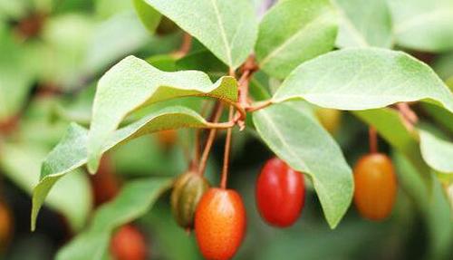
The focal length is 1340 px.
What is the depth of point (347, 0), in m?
0.347
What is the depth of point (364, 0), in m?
0.345
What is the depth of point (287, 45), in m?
0.311
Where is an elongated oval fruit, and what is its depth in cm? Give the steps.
Position in the image: (280, 193)
Edge pixels: (276, 158), (283, 226)
Apparent span = sqrt((283 - 276)^2 + (226 - 158)^2) = 68 px
Actual span ≈ 1.6 cm
Distance from the camera = focal length * actual span / apparent span = 1340 * 1.6 / 68 = 31.5 cm
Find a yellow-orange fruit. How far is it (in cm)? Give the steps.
Position in the image: (374, 186)
Edge pixels: (374, 153), (375, 219)
Apparent span = sqrt((375 - 374)^2 + (219 - 153)^2) = 66 px
Actual span ≈ 1.6 cm
Distance from the camera = focal length * actual span / apparent span = 1340 * 1.6 / 66 = 32.5 cm
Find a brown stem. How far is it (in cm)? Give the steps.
Position in the image: (226, 152)
Edge pixels: (223, 187), (231, 107)
Apparent span = sqrt((231 - 223)^2 + (187 - 107)^2) = 80 px
Actual span ≈ 1.8 cm
Distance from the camera = focal length * actual span / apparent span = 1340 * 1.8 / 80 = 30.1 cm
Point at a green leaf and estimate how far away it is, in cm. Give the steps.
Position in the image: (80, 139)
Edge pixels: (34, 188), (188, 109)
Apparent span = sqrt((188 - 34)^2 + (188 - 109)^2) = 173 px
Actual span ≈ 3.6 cm
Distance from the camera = focal length * actual span / apparent span = 1340 * 3.6 / 173 = 27.9 cm
